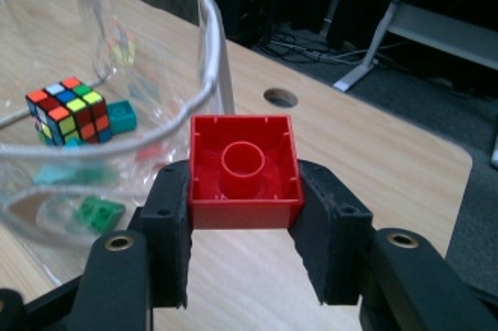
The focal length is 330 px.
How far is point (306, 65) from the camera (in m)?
1.89
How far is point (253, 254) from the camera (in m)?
0.29
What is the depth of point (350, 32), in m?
2.01
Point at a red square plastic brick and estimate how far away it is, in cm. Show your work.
Pixel: (244, 189)
Edges: (246, 117), (246, 227)
Apparent size = 227 - 117 = 110 px
Real size: about 3.4 cm
Distance = focal length * real size / apparent size = 330 * 3.4 / 110 = 10.2 cm
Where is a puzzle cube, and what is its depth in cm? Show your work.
Pixel: (67, 106)
Edges: (35, 120), (104, 106)
Apparent size = sqrt((104 - 35)^2 + (120 - 106)^2) = 70 px
Real size: about 7.0 cm
Distance = focal length * real size / apparent size = 330 * 7.0 / 70 = 33.0 cm
